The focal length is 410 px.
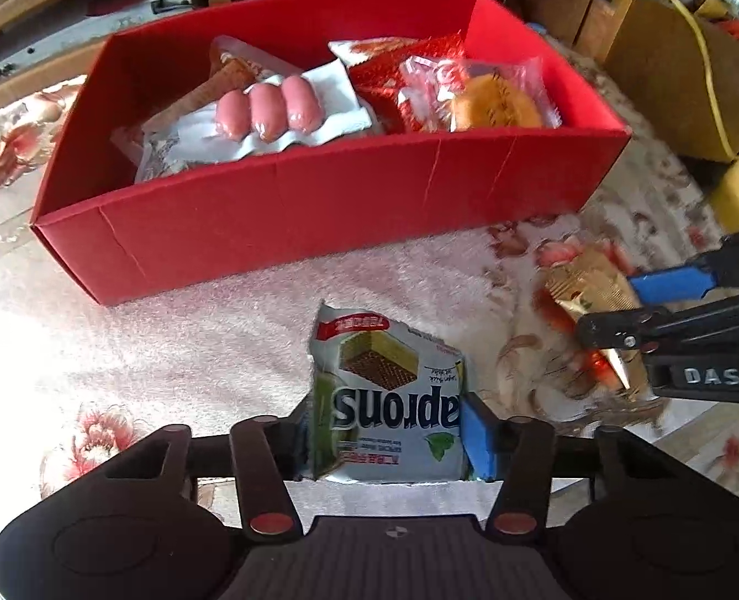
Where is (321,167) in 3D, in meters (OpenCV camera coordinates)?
(-0.018, -0.049, 0.146)

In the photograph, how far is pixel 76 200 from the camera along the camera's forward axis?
151 millimetres

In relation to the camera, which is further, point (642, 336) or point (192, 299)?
point (192, 299)

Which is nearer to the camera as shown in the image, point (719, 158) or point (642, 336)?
point (642, 336)

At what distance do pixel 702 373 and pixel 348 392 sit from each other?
0.114 m

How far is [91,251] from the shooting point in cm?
14.2

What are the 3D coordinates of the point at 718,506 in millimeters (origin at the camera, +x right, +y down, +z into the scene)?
(63, 38, 47)

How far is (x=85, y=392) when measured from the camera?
15.8cm

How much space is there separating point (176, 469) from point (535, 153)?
0.589 feet

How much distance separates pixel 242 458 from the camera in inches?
3.20

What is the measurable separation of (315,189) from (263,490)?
4.57 inches

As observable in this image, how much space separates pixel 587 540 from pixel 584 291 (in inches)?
6.41

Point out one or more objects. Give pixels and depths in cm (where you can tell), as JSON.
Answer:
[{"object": "sausage pack", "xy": [269, 111], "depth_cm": 17.1}, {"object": "white-and-green wafer packet", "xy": [386, 398], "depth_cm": 12.8}, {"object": "yellow cable", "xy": [700, 45]}, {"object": "open red box", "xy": [341, 199], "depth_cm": 16.6}, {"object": "gold snack", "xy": [590, 293], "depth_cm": 18.7}]

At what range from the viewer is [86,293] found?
0.168 metres

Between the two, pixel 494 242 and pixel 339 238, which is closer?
pixel 339 238

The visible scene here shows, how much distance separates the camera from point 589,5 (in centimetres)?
36.9

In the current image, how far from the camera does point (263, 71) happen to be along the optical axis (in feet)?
0.795

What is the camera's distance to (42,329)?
0.556ft
